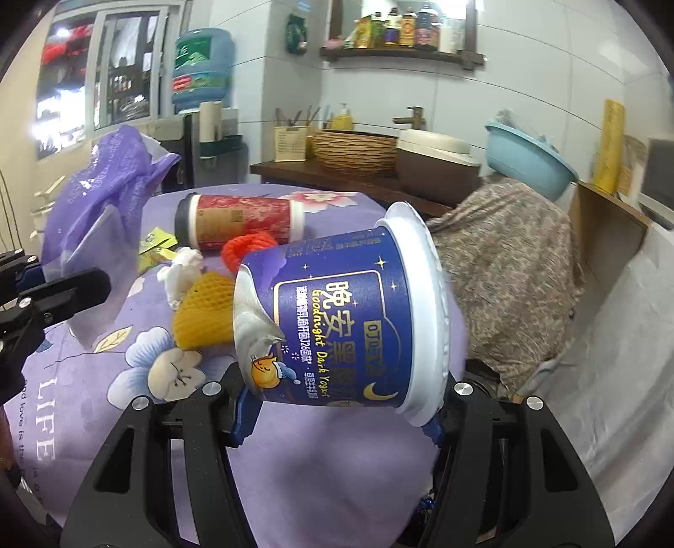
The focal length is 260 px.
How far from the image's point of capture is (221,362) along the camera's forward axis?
20.3cm

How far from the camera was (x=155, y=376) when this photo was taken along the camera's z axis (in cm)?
17.5

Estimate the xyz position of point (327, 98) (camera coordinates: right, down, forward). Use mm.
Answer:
(-46, -880, 1091)

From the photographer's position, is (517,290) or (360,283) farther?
(517,290)

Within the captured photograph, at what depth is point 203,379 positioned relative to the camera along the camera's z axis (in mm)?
184

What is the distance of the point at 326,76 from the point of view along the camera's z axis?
1.036m

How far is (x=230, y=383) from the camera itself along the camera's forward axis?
74mm

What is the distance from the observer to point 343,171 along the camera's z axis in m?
0.818

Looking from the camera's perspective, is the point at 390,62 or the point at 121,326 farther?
the point at 390,62

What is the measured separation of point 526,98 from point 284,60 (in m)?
1.020

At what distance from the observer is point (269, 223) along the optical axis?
334 millimetres

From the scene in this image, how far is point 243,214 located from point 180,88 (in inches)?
37.50

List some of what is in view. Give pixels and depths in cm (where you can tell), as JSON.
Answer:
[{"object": "blue yogurt cup", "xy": [337, 321], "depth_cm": 6.1}, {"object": "purple floral tablecloth", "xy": [46, 401]}, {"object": "worktop", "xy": [320, 464], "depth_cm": 14.0}, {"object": "red cup", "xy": [240, 221], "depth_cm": 32.0}]

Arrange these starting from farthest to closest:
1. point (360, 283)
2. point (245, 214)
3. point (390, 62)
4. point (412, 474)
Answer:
point (390, 62), point (245, 214), point (412, 474), point (360, 283)

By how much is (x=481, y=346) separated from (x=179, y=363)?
0.795m

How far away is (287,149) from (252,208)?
795 mm

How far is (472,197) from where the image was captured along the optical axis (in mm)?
596

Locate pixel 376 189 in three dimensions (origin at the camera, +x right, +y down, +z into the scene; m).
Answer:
(0.115, -0.241, 0.717)
